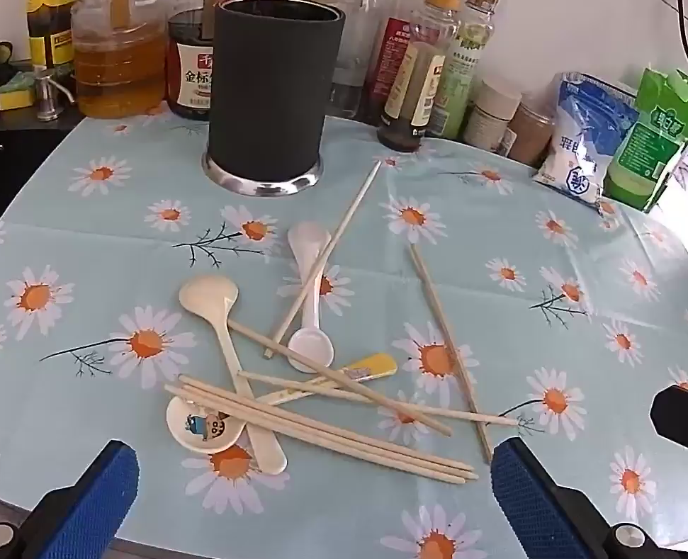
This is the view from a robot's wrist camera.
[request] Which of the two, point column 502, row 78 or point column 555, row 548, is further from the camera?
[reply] point column 502, row 78
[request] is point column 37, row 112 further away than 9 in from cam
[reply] yes
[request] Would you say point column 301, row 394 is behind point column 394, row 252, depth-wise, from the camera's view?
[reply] no
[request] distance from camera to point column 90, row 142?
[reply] 15.9 in
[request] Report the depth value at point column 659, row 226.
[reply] 22.0 in
